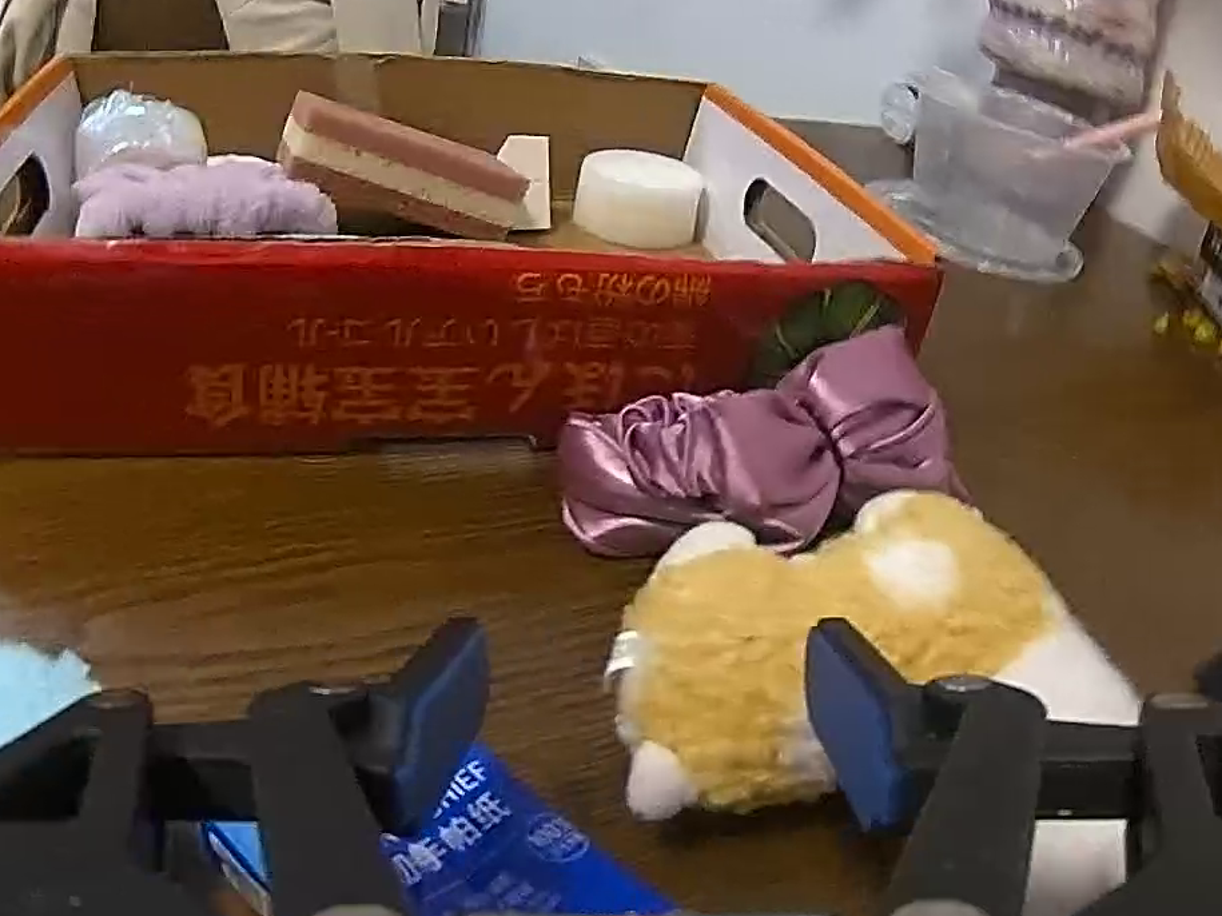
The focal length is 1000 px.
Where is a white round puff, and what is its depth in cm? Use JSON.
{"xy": [641, 196], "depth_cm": 45.5}
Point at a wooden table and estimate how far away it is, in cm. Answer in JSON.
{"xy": [151, 561], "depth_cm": 23.3}
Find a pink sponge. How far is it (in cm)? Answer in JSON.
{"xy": [405, 167], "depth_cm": 38.2}
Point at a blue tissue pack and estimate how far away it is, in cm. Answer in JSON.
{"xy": [512, 855], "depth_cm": 15.8}
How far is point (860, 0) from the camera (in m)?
0.98
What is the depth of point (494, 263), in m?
0.26
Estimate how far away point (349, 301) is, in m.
0.26
